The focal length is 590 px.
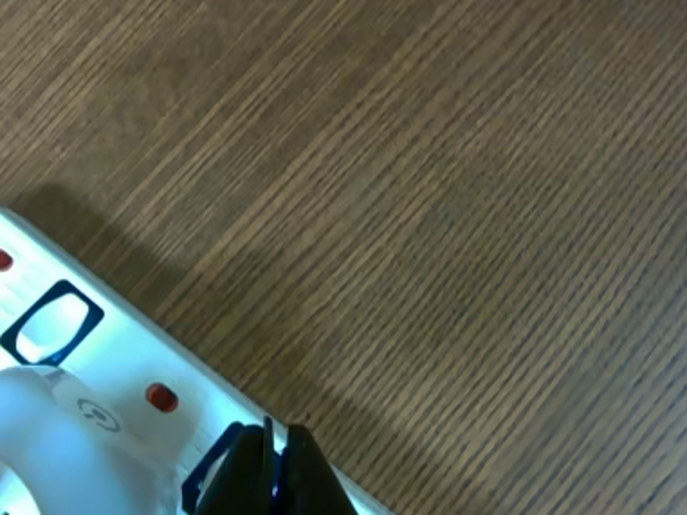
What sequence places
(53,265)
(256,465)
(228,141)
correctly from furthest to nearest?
(228,141), (53,265), (256,465)

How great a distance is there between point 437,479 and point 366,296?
45 millimetres

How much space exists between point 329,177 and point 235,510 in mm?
104

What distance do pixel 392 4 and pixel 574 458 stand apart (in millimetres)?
125

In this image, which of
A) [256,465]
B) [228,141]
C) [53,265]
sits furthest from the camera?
[228,141]

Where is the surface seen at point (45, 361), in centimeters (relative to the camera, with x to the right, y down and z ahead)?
(-6.8, 2.4, 12.7)

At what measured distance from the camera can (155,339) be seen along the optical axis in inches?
5.26

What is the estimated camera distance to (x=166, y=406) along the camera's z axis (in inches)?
4.95

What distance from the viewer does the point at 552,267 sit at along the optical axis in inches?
5.82

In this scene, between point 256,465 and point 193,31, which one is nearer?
point 256,465

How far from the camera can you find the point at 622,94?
0.155 meters

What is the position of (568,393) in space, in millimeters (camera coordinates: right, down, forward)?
(51, 31, 142)

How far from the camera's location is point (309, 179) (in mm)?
156

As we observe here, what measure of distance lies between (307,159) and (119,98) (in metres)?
0.060

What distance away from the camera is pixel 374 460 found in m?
0.141

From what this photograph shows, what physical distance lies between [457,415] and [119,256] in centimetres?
9.6

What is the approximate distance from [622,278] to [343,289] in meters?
0.066

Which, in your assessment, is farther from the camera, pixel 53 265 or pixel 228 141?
pixel 228 141

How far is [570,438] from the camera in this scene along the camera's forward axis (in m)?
0.140

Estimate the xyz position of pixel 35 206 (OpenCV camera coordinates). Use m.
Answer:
(-0.089, -0.015, 0.159)

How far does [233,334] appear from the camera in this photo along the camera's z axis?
14.9 cm

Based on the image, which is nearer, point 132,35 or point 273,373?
point 273,373

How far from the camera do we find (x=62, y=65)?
0.548 feet
